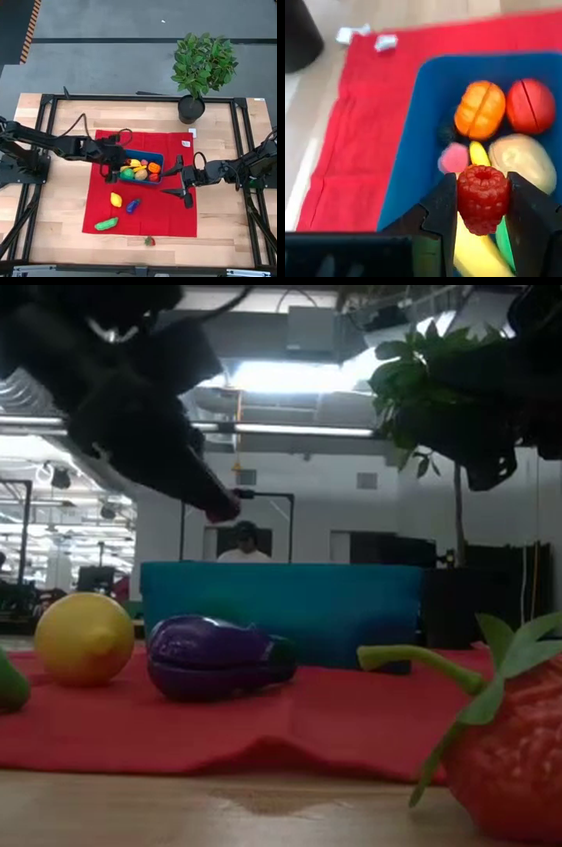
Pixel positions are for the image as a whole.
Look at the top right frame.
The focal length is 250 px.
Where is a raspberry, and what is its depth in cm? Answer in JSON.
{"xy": [481, 198], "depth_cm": 8.5}
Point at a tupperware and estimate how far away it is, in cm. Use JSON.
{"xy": [409, 146], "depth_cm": 18.9}
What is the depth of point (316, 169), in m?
0.260
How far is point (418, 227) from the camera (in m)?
0.061
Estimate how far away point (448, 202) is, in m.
0.076
